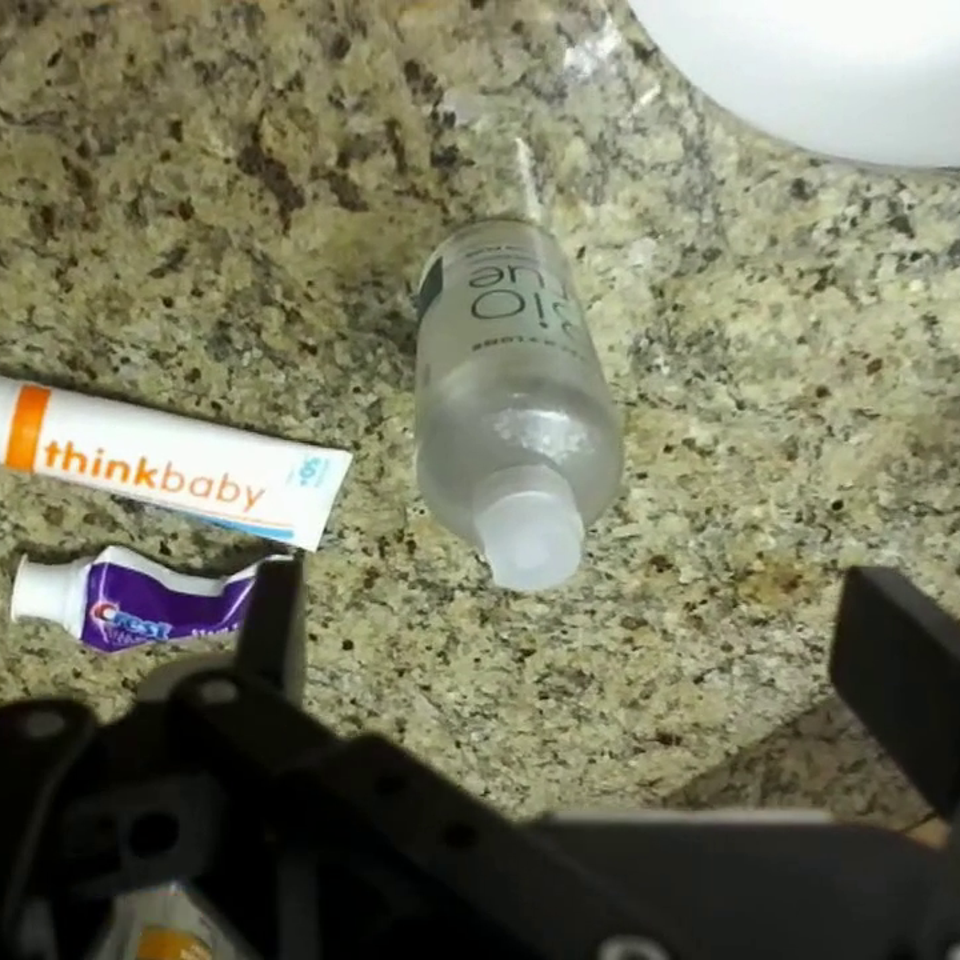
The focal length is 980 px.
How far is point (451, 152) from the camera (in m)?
0.341
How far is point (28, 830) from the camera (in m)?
0.091
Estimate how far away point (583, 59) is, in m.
0.322
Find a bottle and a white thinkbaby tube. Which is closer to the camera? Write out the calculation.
Bottle: pixel (520, 444), depth: about 25.2 cm
White thinkbaby tube: pixel (254, 482), depth: about 40.4 cm
Comparison: 25.2 < 40.4
Answer: bottle
